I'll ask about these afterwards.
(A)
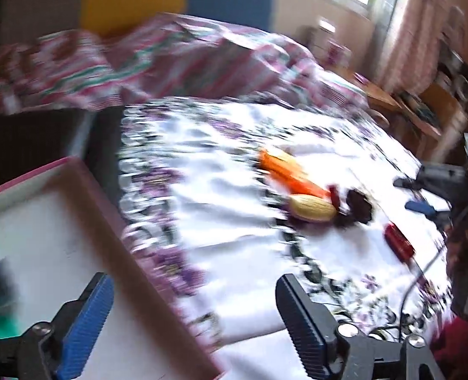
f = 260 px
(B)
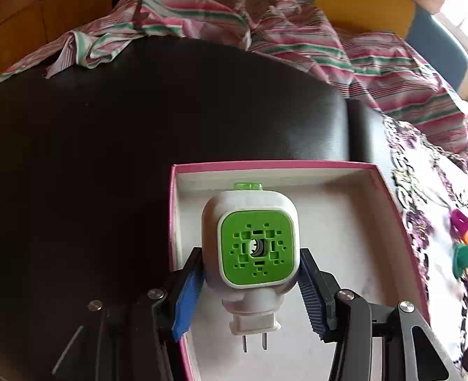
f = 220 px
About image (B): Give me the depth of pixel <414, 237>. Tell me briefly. 18.2 centimetres.
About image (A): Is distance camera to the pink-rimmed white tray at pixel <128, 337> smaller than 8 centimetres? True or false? false
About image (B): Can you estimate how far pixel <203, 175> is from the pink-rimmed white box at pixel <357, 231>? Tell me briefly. It's about 14.4 centimetres.
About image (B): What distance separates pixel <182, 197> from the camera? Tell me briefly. About 16.5 centimetres from the camera.
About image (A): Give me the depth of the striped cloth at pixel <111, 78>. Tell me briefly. Estimated at 57.9 centimetres.
